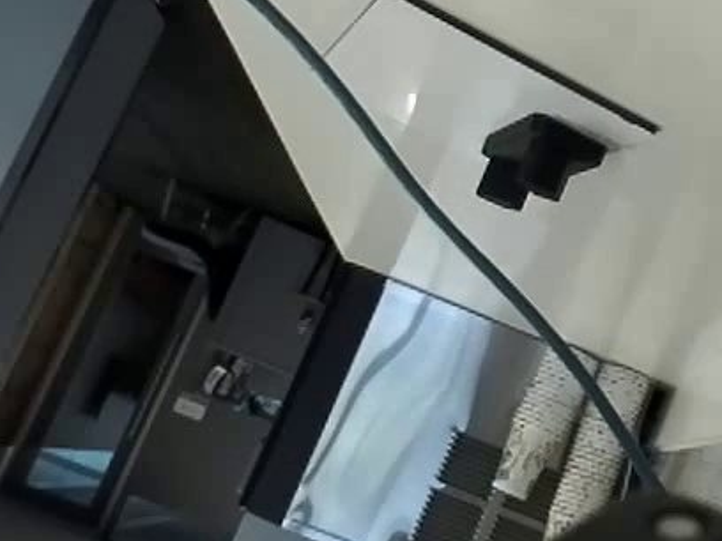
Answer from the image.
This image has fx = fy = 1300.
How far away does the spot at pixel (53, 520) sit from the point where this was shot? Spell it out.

six hundred sixty-five centimetres

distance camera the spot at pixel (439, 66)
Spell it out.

ninety-five centimetres

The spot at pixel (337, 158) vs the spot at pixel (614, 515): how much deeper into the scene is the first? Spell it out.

one hundred thirty-six centimetres

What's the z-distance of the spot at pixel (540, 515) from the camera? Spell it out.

two hundred nineteen centimetres

